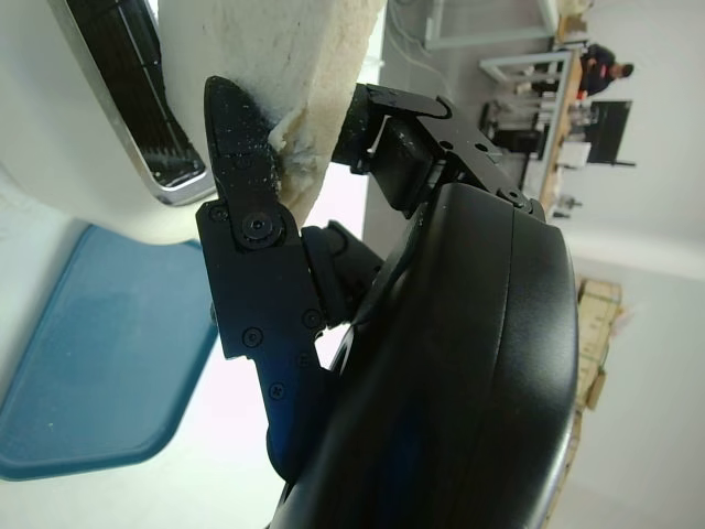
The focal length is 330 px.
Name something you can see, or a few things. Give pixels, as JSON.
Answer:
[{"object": "bread", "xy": [275, 54]}]

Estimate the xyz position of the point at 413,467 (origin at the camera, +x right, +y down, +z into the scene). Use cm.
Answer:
(1.1, 3.2, 5.0)

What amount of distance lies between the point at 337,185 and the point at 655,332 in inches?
130.74

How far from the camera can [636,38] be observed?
2595 millimetres

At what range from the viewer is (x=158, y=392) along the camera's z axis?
1.150ft

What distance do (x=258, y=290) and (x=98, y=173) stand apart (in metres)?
0.112

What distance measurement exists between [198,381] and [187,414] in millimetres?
42

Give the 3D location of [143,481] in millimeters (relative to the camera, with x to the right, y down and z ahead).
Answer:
(-219, 242, 360)

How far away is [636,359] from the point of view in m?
2.659

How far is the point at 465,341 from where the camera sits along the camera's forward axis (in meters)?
0.057

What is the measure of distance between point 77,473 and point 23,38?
0.362m

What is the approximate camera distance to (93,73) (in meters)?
0.122

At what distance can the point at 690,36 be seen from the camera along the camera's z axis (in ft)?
7.844

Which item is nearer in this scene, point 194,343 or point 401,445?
point 401,445

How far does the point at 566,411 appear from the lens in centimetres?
5.6

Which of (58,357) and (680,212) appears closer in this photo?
(58,357)

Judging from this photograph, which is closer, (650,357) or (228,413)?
(228,413)

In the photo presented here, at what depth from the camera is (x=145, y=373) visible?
1.098ft
